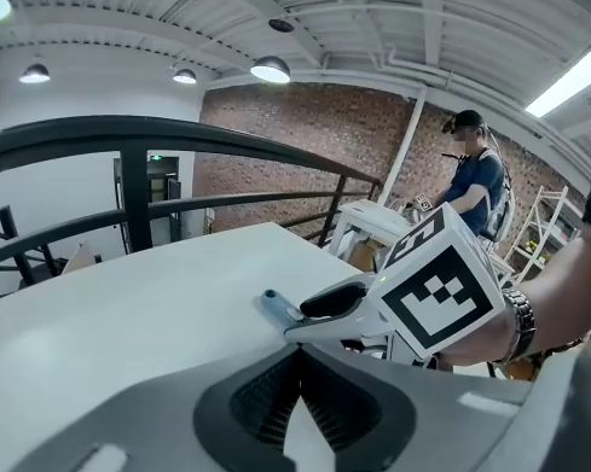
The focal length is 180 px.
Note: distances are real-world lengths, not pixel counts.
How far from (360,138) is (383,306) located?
335.2 centimetres

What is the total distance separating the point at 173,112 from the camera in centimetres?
424.0

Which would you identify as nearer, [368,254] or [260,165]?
[368,254]

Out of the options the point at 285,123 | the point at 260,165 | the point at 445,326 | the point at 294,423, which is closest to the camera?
the point at 445,326

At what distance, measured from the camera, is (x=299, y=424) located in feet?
0.368

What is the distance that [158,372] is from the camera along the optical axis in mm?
122

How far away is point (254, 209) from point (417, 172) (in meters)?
3.536

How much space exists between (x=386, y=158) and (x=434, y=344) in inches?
125.47

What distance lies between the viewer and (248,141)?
59.7 centimetres

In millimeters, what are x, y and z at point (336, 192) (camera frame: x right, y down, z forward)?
(350, -378, 1540)

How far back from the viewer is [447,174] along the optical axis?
2.143 m

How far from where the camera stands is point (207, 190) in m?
5.526

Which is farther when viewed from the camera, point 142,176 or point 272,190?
point 272,190

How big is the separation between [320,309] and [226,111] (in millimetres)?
5805

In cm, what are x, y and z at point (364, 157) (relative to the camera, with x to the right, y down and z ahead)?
(113.0, -132.8, 284.9)

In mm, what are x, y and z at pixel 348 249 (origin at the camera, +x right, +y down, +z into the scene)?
(538, 130, 1796)

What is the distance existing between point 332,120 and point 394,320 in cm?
364.3

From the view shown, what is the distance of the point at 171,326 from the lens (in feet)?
0.559

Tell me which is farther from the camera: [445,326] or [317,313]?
[317,313]

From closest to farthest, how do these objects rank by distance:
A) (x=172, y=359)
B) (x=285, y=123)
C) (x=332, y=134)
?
(x=172, y=359) → (x=332, y=134) → (x=285, y=123)

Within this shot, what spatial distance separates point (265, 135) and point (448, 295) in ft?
14.712

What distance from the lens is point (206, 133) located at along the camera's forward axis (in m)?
0.460

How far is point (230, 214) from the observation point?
201.06 inches
